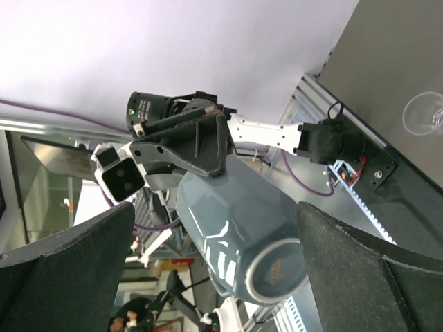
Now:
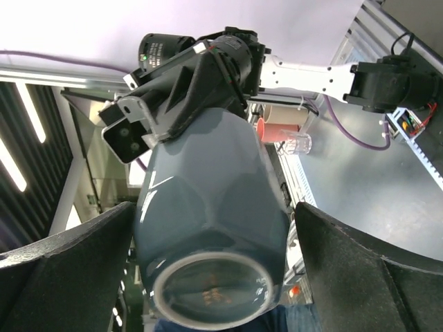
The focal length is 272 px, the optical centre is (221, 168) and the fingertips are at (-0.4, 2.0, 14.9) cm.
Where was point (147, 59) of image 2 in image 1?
[135, 113]
